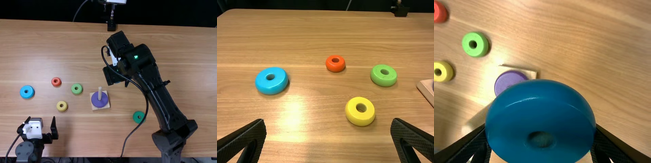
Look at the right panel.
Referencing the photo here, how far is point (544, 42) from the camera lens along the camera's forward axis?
27.8 cm

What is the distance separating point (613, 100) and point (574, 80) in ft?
0.33

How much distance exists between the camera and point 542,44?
0.28 meters

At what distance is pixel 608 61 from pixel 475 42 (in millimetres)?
289

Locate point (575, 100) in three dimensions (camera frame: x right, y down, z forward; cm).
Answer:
(1.8, 1.0, 6.9)

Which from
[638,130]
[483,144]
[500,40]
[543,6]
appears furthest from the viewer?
[638,130]

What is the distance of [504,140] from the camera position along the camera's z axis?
76 mm

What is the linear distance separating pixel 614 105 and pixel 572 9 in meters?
0.23

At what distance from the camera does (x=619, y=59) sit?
274mm

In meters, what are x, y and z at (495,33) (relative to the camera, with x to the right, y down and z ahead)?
(-0.096, -0.105, 0.281)

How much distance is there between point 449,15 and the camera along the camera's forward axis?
28.0 cm

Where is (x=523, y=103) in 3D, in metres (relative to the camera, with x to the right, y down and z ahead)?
(-0.008, 0.011, 0.065)

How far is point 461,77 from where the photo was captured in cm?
30.9

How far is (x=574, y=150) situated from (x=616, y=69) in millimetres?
255

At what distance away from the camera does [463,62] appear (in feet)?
0.99

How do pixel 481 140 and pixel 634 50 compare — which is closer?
pixel 481 140

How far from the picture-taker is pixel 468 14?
27.7 cm

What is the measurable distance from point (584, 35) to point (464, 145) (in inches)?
10.79

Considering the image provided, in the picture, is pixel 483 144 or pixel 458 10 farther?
pixel 458 10

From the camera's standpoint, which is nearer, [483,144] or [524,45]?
[483,144]

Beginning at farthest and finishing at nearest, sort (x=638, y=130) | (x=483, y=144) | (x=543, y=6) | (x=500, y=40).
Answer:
(x=638, y=130), (x=500, y=40), (x=543, y=6), (x=483, y=144)

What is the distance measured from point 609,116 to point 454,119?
0.38 m

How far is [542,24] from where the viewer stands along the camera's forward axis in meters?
0.27
